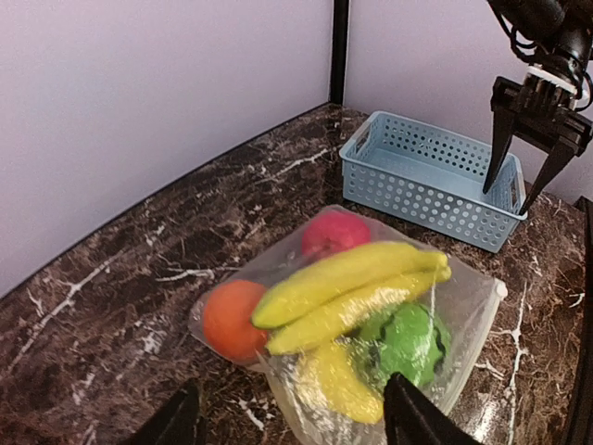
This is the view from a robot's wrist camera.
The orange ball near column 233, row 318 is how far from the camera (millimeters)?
The camera is separated from the orange ball near column 233, row 318 by 248 millimeters.
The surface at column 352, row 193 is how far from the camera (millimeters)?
The camera is separated from the surface at column 352, row 193 by 495 millimeters.
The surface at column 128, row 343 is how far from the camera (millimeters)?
The camera is separated from the surface at column 128, row 343 by 327 millimeters.
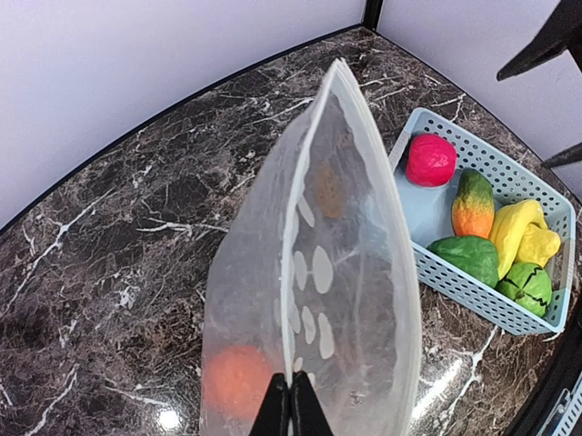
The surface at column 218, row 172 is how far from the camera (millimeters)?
The camera is separated from the surface at column 218, row 172 by 435 millimeters.
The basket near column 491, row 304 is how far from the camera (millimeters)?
The camera is separated from the basket near column 491, row 304 by 300 millimeters.
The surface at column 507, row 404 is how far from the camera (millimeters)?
The camera is separated from the surface at column 507, row 404 by 283 millimeters.
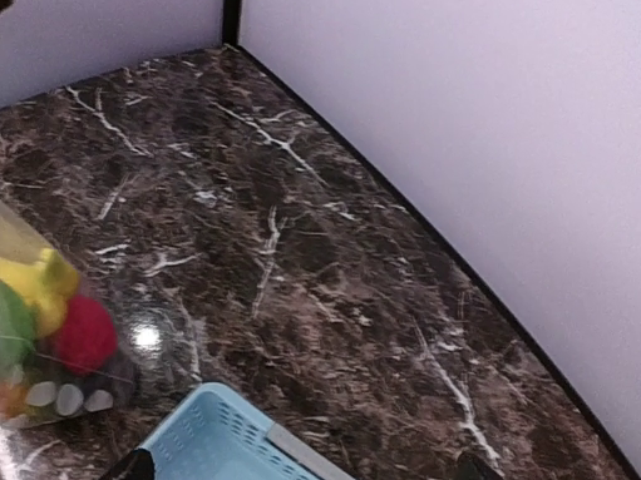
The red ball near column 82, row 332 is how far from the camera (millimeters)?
The camera is separated from the red ball near column 82, row 332 by 307 millimeters.
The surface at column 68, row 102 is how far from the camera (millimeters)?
The camera is separated from the surface at column 68, row 102 by 641 millimeters.
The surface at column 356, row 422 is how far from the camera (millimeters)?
The camera is separated from the surface at column 356, row 422 by 407 millimeters.
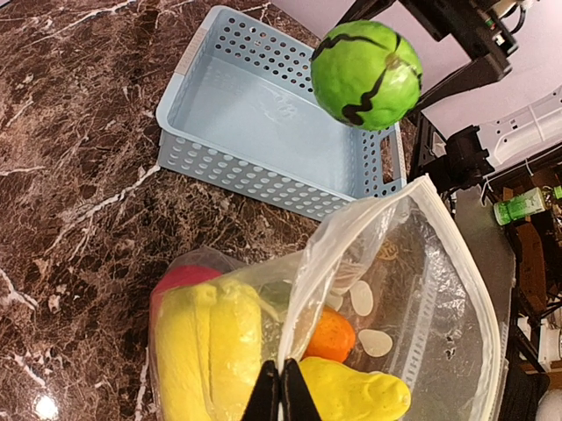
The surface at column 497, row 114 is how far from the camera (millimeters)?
The camera is separated from the surface at column 497, row 114 by 561 millimeters.
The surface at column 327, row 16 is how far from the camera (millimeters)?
The camera is separated from the surface at column 327, row 16 by 537 millimeters.
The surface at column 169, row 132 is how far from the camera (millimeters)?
The camera is separated from the surface at column 169, row 132 by 226 millimeters.
